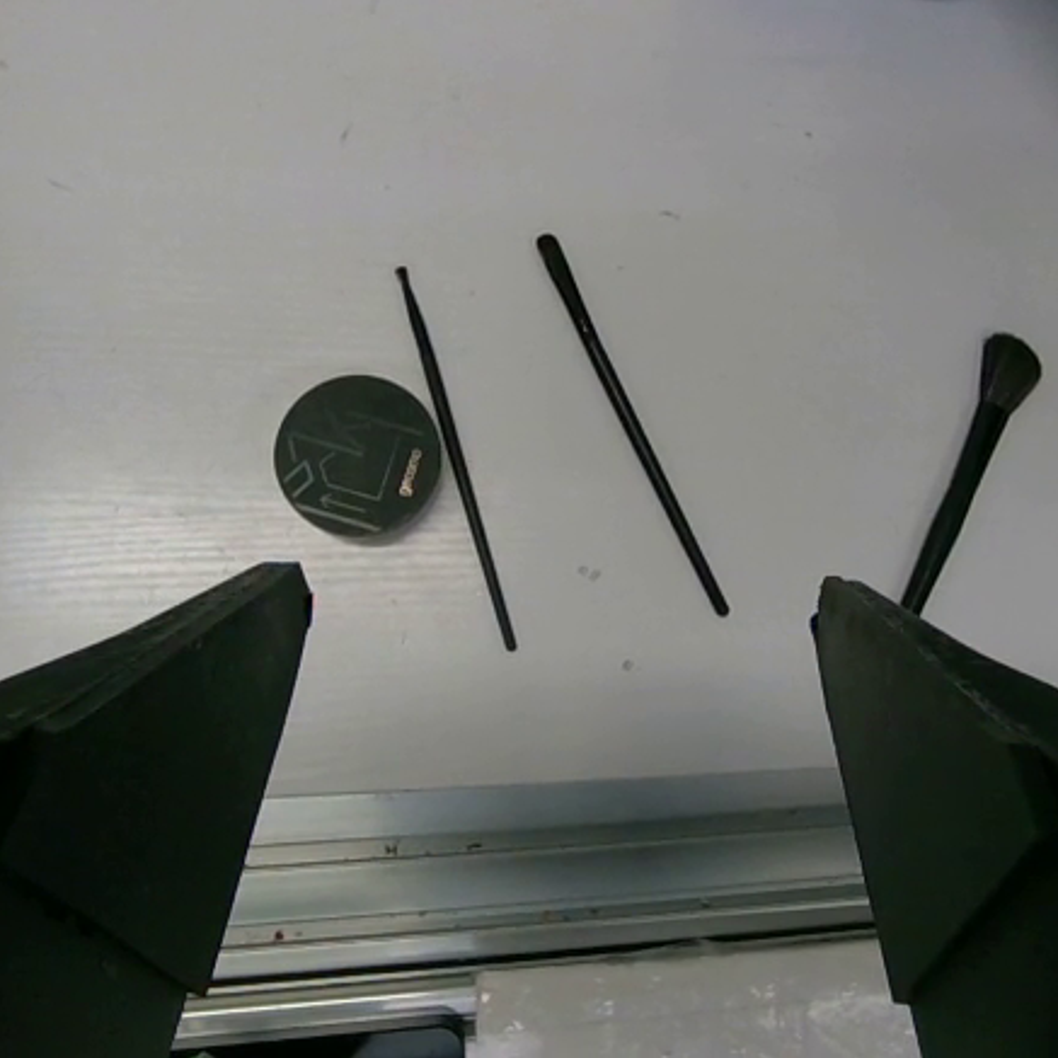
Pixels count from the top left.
The round compact located at (359, 449) measures 2.4 in across.
